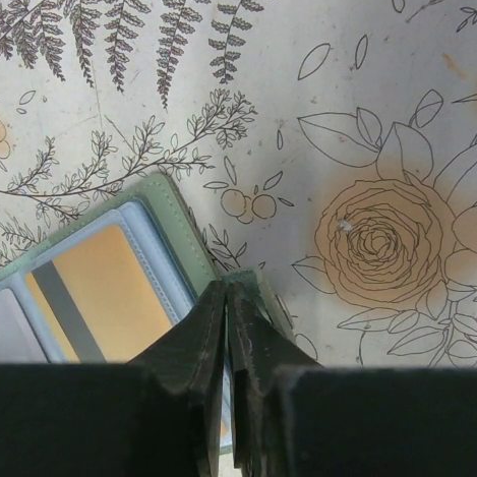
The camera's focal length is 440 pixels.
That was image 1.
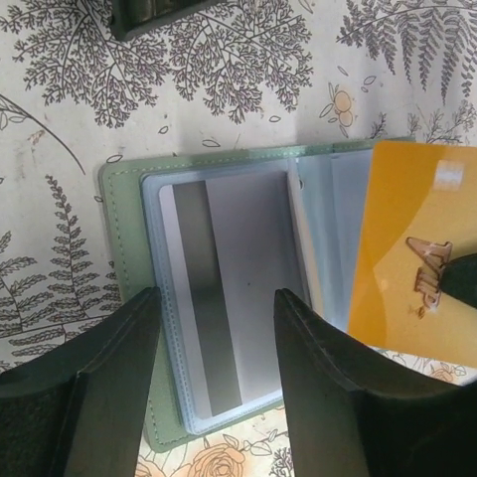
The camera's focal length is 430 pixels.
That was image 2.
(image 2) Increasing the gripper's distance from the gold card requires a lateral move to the left.
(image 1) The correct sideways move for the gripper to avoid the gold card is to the right.
